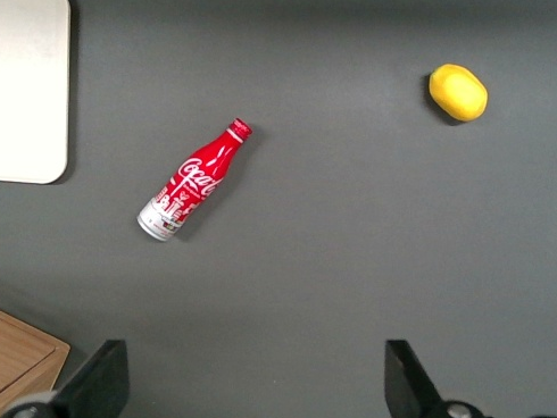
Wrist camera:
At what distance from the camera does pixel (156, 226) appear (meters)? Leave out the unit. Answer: 0.575
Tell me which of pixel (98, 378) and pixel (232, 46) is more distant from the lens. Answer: pixel (232, 46)
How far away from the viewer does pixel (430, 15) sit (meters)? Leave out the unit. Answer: 0.575
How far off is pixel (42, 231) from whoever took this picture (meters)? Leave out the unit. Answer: 0.623
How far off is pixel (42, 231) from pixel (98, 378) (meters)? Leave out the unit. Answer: 0.582
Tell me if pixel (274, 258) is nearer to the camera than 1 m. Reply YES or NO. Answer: YES
